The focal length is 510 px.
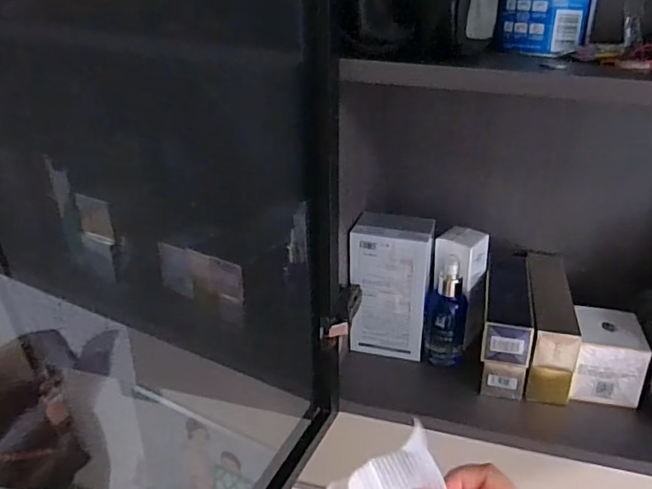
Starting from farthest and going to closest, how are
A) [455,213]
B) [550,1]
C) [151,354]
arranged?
[151,354] → [455,213] → [550,1]

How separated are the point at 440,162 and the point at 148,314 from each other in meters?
0.471

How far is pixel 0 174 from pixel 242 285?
0.436 meters

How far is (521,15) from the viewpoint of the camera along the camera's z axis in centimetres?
49.4

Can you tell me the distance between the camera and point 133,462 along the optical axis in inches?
62.00

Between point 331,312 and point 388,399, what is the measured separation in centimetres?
19.8

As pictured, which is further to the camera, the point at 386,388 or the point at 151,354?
the point at 151,354

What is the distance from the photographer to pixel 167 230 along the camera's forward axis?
79.5 cm

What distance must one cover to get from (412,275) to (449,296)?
0.054 meters

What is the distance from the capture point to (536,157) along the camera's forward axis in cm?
69.1

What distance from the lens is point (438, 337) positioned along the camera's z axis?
61.5 centimetres

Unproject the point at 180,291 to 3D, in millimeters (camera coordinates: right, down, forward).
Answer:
(-201, 64, 775)

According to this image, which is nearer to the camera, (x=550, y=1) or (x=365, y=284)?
(x=550, y=1)

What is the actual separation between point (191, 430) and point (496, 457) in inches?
28.61

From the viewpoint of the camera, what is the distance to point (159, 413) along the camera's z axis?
159.6 cm

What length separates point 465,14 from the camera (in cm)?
38.8

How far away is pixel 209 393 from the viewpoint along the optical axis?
143.8cm

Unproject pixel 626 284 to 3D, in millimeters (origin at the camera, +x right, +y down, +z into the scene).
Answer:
(405, 53, 646)

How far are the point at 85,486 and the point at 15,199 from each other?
0.755m

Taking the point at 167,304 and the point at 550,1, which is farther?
the point at 167,304

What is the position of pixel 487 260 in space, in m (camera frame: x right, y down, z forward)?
(0.211, 0.020, 0.643)

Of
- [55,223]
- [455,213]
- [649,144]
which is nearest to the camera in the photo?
[649,144]

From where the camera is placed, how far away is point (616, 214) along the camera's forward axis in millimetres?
649
